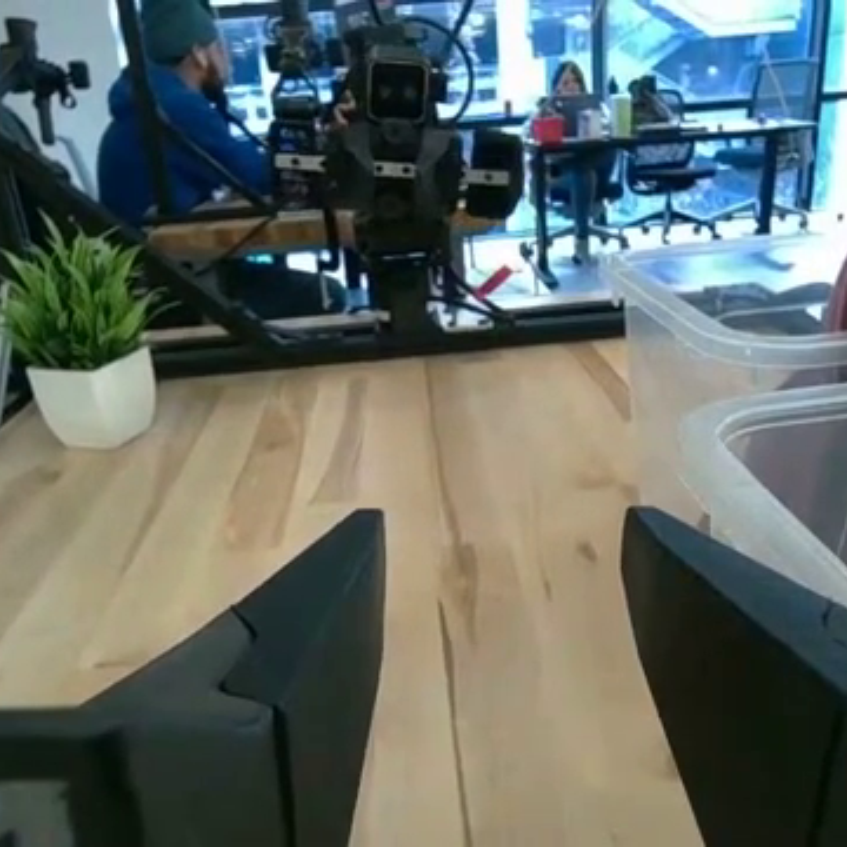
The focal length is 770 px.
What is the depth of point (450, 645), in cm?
36.0
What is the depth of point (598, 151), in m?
3.697
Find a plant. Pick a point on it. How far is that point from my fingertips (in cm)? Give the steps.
Where the fingertips would meet: pixel (523, 554), depth ≈ 10.9 cm
Plant: pixel (76, 314), depth ≈ 55.5 cm
Forward = object depth − fingertip depth = 55.5 − 10.9 = 44.6 cm
Right of the fingertips ≈ -28.2 cm
Down from the fingertips ≈ -9.9 cm
Distance = √(forward² + right² + down²) = √(44.6² + (-28.2)² + (-9.9)²) = 53.7 cm
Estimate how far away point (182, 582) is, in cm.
42.1
